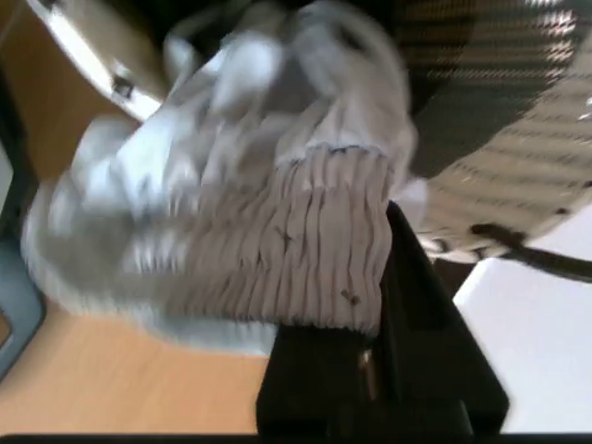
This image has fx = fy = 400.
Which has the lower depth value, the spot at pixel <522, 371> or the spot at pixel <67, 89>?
spot at pixel <67, 89>

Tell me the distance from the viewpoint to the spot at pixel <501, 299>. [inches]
30.1

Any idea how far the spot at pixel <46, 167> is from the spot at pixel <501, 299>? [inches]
31.2

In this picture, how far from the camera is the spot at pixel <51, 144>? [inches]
21.3

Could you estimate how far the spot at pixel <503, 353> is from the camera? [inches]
28.2

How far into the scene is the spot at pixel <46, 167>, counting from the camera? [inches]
21.4

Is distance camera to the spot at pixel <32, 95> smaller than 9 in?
no

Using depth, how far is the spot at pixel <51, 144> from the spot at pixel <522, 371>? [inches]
32.1

